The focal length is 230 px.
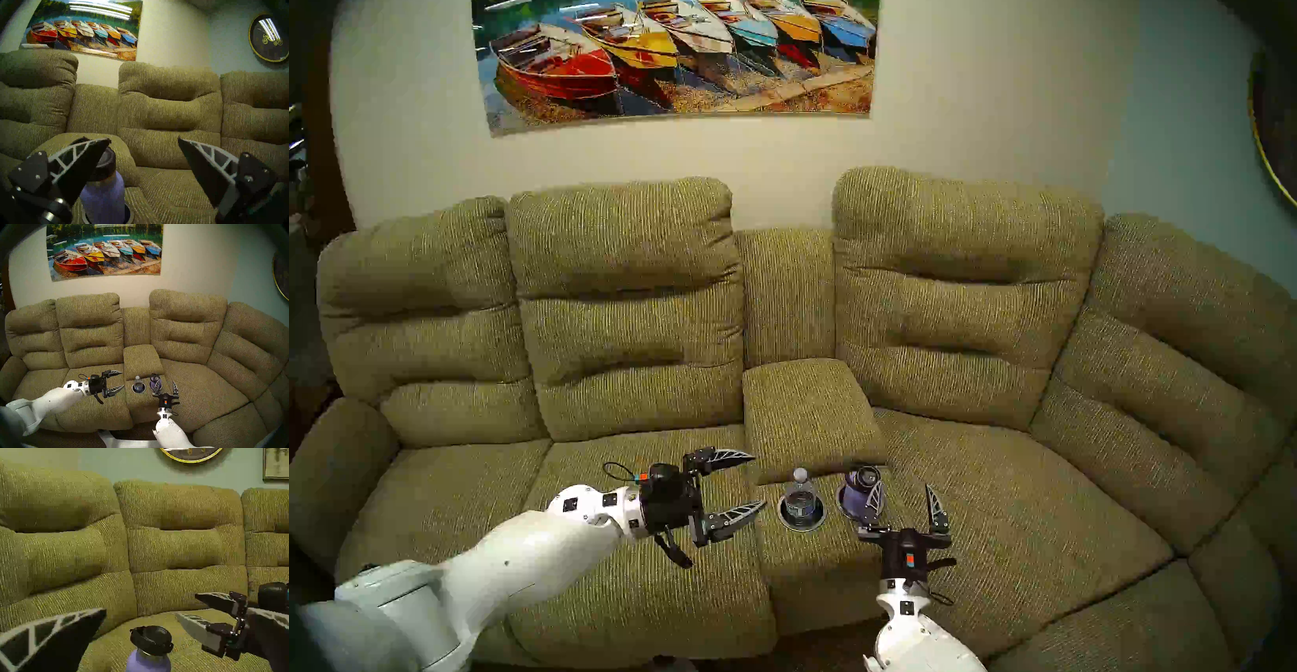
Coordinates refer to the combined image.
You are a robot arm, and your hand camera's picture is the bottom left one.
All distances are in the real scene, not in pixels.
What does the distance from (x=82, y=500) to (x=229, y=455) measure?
119.9 centimetres

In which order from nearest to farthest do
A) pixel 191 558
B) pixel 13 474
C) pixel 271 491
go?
pixel 13 474
pixel 191 558
pixel 271 491

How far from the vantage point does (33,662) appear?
73 mm

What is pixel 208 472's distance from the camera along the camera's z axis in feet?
5.233

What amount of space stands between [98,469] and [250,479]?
1.201m

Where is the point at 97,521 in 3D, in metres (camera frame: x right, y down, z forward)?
(-0.203, -0.162, 0.974)

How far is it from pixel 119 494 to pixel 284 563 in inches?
38.17

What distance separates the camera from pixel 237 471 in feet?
5.060

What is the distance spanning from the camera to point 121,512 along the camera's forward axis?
1.096 meters

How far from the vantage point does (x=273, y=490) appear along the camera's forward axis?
3.952 feet

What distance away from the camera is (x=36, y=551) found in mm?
726

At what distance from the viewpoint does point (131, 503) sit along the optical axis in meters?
1.097

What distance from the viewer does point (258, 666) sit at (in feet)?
2.038

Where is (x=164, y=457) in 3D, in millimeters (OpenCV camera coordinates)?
(143, -782, 1664)

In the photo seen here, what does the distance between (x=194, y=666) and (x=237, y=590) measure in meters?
0.663

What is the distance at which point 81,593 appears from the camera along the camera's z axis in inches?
32.71

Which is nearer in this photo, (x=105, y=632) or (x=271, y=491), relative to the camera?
(x=105, y=632)

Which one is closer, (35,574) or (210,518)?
(35,574)

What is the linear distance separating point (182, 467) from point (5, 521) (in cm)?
133.1

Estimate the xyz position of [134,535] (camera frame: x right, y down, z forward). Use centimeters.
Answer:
(-5.0, -11.5, 107.8)

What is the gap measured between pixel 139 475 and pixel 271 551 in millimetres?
1129

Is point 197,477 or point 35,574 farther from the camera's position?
point 197,477

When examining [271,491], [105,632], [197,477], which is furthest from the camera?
[197,477]
